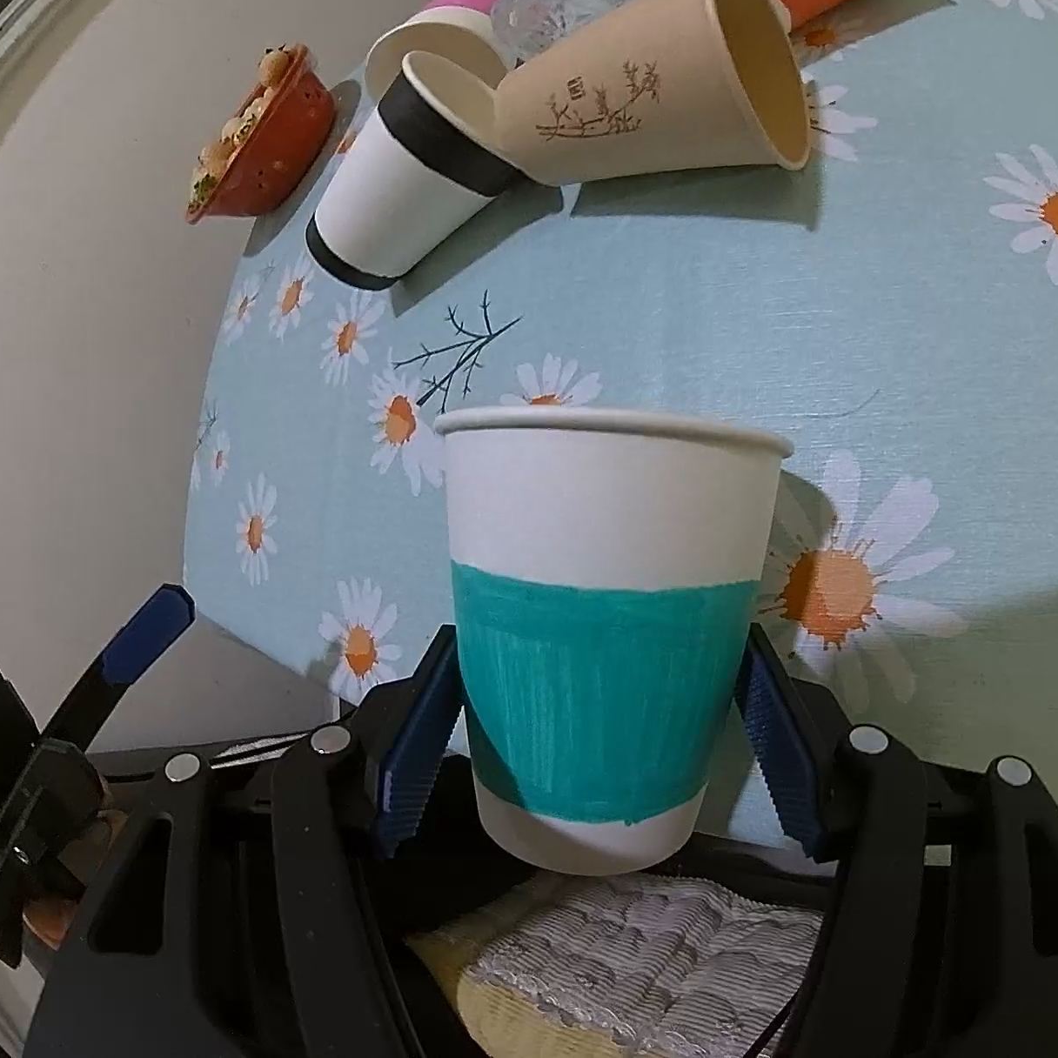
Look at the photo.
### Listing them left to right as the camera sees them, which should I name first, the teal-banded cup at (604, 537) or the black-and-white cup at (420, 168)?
The black-and-white cup.

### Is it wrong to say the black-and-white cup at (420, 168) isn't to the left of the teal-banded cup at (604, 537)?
Yes.

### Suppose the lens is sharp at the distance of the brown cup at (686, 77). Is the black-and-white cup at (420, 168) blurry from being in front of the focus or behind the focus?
Behind the focus.

